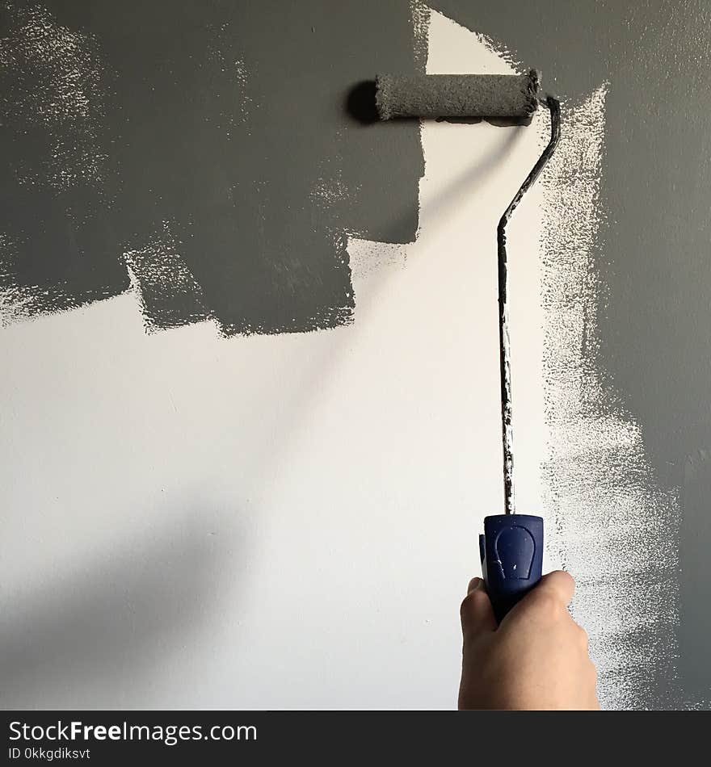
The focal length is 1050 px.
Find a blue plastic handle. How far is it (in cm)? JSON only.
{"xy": [511, 558], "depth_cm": 52.5}
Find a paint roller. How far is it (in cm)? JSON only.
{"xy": [521, 106], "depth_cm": 66.4}
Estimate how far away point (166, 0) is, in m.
0.679
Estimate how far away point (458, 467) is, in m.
0.681
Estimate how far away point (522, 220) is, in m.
0.680
